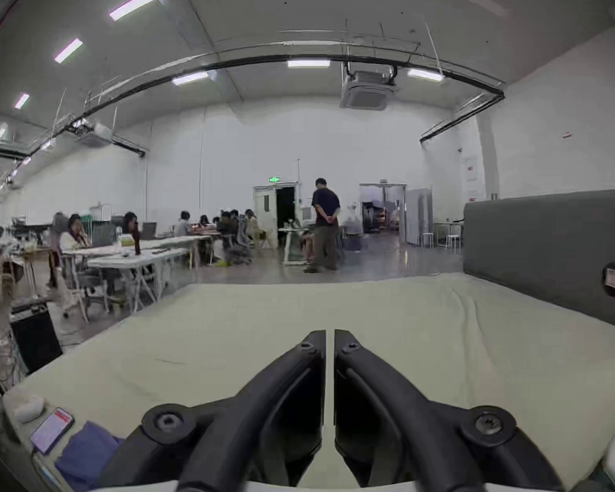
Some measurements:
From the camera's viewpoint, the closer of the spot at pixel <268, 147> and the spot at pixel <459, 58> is the spot at pixel <459, 58>.
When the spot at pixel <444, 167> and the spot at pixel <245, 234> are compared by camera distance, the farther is the spot at pixel <444, 167>.
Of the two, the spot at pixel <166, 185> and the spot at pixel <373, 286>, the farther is the spot at pixel <166, 185>.
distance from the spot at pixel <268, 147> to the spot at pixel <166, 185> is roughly 400 cm
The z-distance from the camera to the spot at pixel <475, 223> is 119 cm.
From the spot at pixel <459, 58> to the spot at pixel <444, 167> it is 421 cm.
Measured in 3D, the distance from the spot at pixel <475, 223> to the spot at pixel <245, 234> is 440 cm.
